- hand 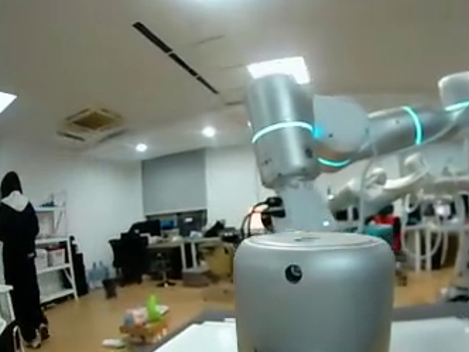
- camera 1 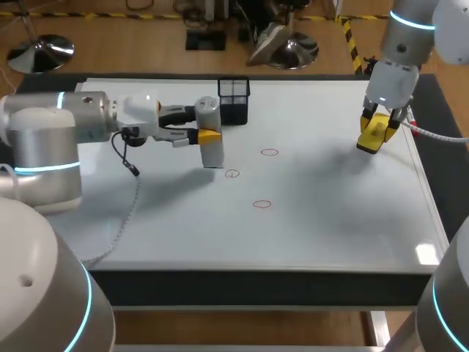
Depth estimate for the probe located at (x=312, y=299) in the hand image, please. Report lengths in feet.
0.2 feet

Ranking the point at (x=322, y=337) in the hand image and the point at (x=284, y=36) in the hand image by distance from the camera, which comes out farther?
The point at (x=284, y=36) in the hand image

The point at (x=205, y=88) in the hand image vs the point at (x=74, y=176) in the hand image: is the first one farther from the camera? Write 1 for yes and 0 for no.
0

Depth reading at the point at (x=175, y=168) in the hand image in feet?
18.8 feet

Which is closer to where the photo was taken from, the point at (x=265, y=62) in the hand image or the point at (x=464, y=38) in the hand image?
The point at (x=464, y=38) in the hand image

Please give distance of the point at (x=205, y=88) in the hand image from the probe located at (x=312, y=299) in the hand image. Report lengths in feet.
12.3 feet

